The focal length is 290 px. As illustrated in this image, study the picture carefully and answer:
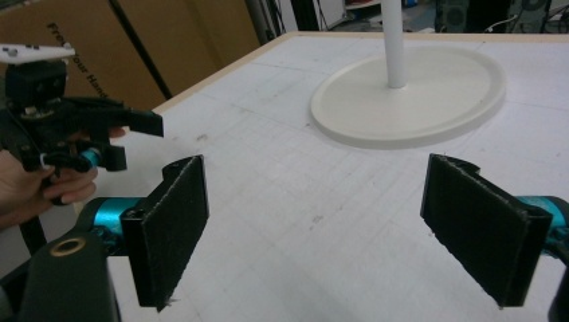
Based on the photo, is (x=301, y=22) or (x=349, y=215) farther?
(x=301, y=22)

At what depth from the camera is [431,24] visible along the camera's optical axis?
2.10 meters

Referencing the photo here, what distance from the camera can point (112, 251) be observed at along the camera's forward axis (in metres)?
0.07

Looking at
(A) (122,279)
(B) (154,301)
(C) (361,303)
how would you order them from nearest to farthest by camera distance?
1. (B) (154,301)
2. (C) (361,303)
3. (A) (122,279)

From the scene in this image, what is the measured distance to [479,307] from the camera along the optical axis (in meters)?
0.16

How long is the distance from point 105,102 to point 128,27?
1675 millimetres

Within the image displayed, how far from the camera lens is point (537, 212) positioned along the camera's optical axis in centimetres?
6.1

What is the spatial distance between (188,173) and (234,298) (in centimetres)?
15.5

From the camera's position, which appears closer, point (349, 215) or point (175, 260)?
point (175, 260)

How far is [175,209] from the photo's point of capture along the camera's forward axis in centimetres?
7.6

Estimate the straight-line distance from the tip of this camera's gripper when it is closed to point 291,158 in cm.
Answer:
20.1

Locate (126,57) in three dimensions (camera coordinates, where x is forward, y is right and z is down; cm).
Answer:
(172.6, -94.3, -61.6)

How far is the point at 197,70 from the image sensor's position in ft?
6.51

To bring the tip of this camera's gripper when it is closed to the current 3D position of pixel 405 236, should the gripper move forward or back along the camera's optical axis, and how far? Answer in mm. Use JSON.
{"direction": "forward", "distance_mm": 91}

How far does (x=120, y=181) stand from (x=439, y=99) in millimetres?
401

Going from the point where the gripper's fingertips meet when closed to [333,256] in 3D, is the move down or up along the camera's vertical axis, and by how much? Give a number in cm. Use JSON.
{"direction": "down", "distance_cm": 6.3}

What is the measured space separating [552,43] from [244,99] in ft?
1.30

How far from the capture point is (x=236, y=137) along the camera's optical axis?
38.6 centimetres

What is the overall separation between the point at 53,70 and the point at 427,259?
0.36 metres

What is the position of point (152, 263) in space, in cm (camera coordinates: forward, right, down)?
(6.4, -2.9, 2.3)

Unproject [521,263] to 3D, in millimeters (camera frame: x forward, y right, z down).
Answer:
(63, 51, 23)

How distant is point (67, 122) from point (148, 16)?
174.5 cm

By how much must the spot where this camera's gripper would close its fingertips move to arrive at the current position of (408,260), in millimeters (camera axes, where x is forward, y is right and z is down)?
(77, 72, 59)

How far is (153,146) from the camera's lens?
44.4 centimetres

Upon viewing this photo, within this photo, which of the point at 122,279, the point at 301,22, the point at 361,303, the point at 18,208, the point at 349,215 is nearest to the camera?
the point at 361,303

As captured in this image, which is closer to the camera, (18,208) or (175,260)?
(175,260)

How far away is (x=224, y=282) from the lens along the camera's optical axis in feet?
0.72
